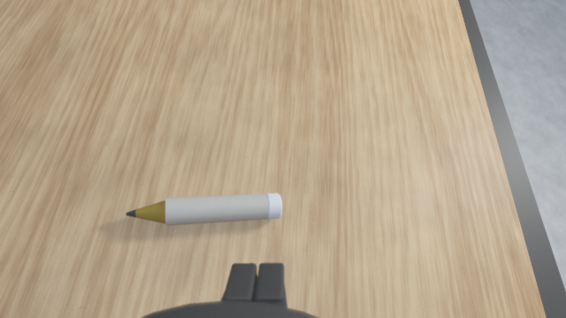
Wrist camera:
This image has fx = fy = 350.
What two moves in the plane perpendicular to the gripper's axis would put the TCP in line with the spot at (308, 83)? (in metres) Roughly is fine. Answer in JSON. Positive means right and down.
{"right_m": 0.03, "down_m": -0.06}

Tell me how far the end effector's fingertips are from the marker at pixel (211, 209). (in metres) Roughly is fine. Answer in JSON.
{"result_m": 0.10}

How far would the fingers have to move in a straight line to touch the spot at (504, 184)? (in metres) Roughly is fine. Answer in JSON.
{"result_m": 0.27}

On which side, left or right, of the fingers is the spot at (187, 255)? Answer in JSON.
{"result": "left"}

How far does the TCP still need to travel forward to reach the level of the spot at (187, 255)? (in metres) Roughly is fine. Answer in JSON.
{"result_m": 0.09}

